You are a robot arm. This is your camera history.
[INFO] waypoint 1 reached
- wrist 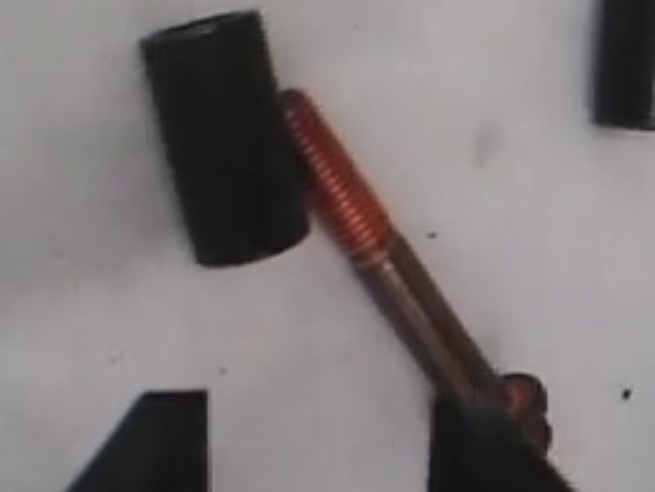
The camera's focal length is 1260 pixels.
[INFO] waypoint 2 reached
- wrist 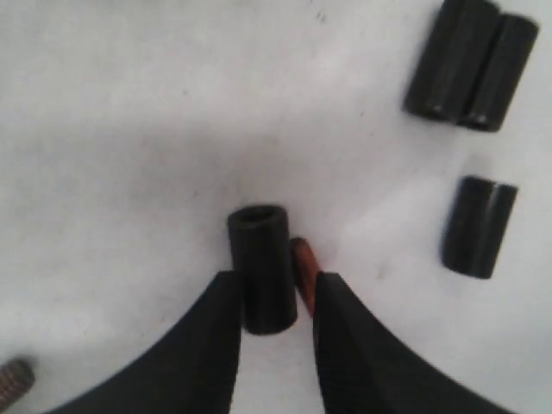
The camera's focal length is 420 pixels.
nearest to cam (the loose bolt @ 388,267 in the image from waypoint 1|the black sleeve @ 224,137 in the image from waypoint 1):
The black sleeve
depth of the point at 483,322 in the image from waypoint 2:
187 millimeters
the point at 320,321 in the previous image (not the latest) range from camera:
199 millimeters
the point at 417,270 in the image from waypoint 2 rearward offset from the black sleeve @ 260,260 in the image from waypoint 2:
50 millimeters
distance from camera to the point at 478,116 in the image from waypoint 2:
140 millimeters
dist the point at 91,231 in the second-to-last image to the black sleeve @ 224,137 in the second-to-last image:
24 millimeters
